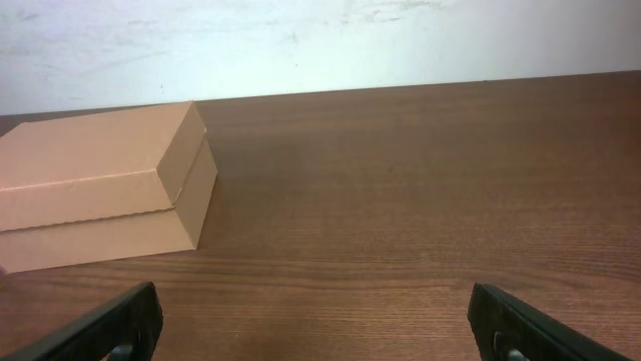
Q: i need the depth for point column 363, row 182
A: Roughly 38.4 centimetres
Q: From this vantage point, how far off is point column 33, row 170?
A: Roughly 27.6 centimetres
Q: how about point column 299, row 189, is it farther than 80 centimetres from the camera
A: Nope
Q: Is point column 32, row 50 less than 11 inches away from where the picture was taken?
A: Nope
